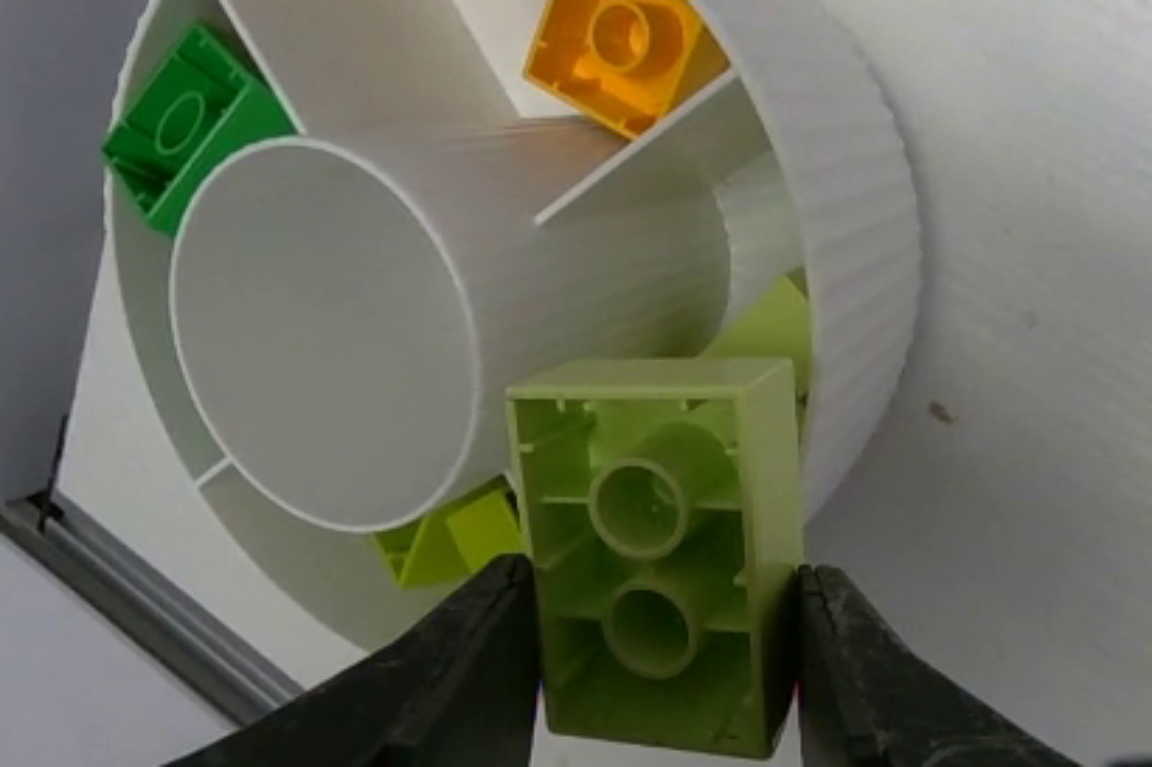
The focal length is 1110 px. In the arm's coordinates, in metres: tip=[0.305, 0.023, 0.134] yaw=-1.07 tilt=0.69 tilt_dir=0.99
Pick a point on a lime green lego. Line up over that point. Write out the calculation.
Lime green lego: at (658, 467)
Going straight down, the gripper lands at: (669, 589)
Offset right in the picture ~ 0.003 m
Offset up in the picture ~ 0.021 m
Picture right, in the arm's axes = (cos(yaw), sin(yaw)) = (cos(-1.07), sin(-1.07)) = (0.480, -0.877)
Picture up, in the arm's axes = (-sin(yaw), cos(yaw)) = (0.877, 0.480)
Move = offset right * picture right + offset up * picture up = 0.003 * (0.480, -0.877) + 0.021 * (0.877, 0.480) = (0.020, 0.007) m
Goal = tip + move = (0.305, 0.023) + (0.020, 0.007) = (0.325, 0.030) m
Length of the move = sqrt(0.020**2 + 0.007**2) = 0.021 m
Lined up to begin with (within 0.02 m)? 0.021 >= 0.02, so no
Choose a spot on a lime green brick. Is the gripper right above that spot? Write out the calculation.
Lime green brick: at (445, 546)
Going straight down, the gripper lands at: (669, 589)
Offset right in the picture ~ -0.077 m
Offset up in the picture ~ -0.025 m (measured parallel to the ground, though from here the point appears above the landing spot)
Picture right, in the arm's axes = (cos(yaw), sin(yaw)) = (cos(-1.07), sin(-1.07)) = (0.480, -0.877)
Picture up, in the arm's axes = (-sin(yaw), cos(yaw)) = (0.877, 0.480)
Move = offset right * picture right + offset up * picture up = -0.077 * (0.480, -0.877) + (-0.025) * (0.877, 0.480) = (-0.059, 0.056) m
Goal = tip + move = (0.305, 0.023) + (-0.059, 0.056) = (0.246, 0.079) m
Length of the move = sqrt((-0.059)**2 + 0.056**2) = 0.081 m
Lined up (within 0.02 m)? 0.081 >= 0.02, so no
